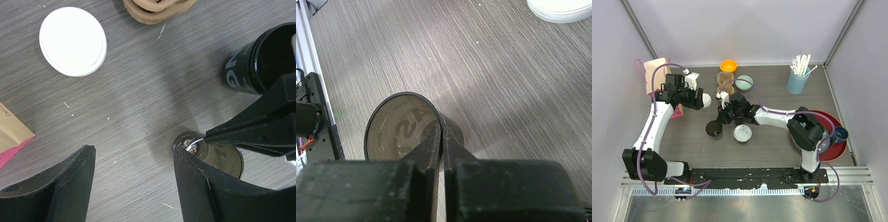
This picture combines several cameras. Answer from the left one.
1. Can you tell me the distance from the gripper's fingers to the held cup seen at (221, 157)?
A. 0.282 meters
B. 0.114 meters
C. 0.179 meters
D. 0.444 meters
C
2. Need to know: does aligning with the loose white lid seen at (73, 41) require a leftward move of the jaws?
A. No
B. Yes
B
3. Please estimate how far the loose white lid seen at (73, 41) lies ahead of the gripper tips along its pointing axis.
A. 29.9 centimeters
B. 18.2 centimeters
B
